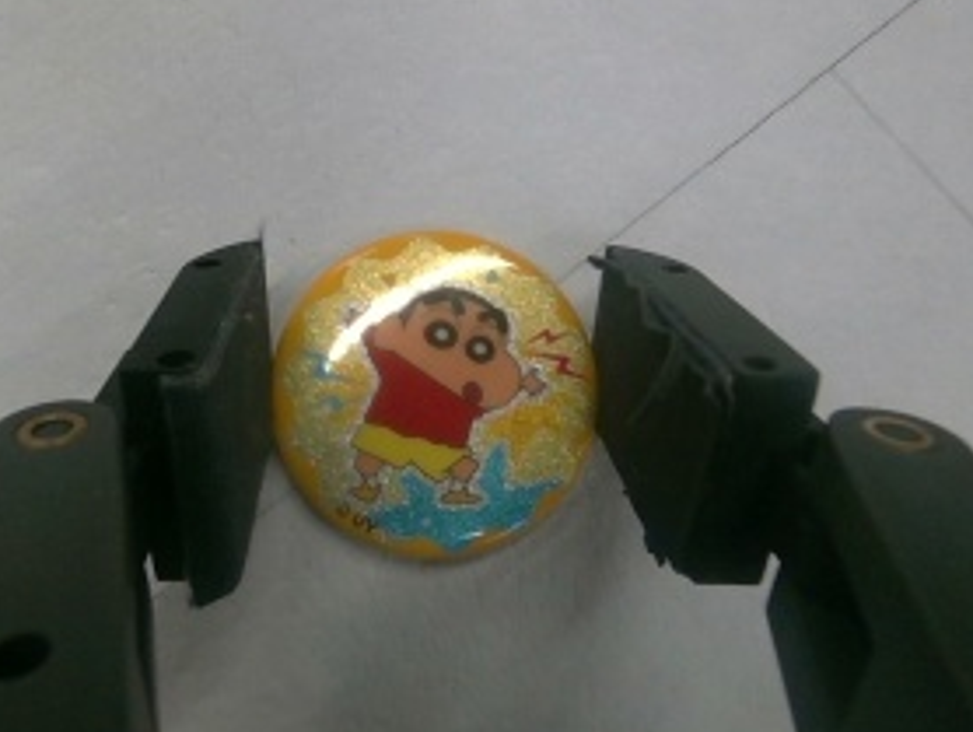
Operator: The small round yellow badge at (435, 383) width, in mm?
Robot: 40
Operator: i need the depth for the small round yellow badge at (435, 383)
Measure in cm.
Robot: 9.2
